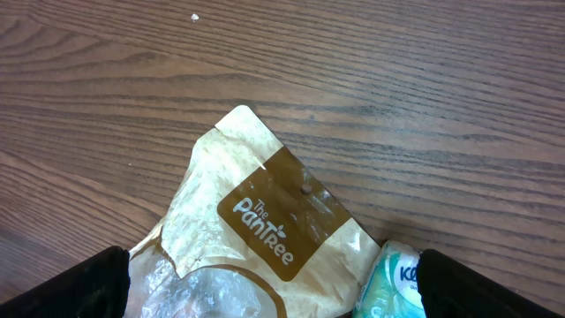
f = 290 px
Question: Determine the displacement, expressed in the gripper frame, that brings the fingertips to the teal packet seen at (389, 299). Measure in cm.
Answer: right 6.6 centimetres; down 7.8 centimetres; forward 4.9 centimetres

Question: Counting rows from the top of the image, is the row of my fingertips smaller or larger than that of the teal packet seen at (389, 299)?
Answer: smaller

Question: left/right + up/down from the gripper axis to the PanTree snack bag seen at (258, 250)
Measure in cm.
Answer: left 1.4 centimetres; down 6.0 centimetres

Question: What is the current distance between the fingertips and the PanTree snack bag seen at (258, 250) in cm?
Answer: ~9.5 centimetres

